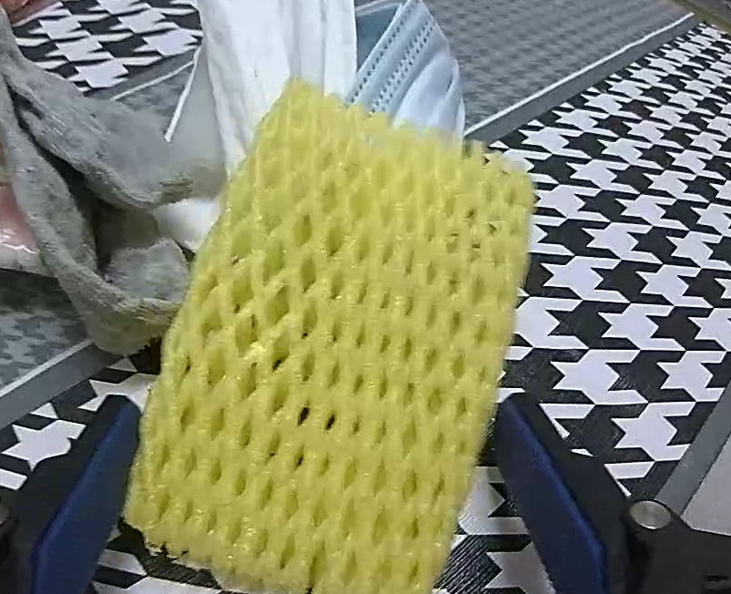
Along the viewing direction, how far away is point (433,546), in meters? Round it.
0.10m.

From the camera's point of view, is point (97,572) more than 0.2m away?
nope

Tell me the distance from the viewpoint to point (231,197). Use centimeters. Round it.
I'd say 11cm.

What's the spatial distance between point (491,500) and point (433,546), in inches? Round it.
They're about 1in apart.

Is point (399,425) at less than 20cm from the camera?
yep

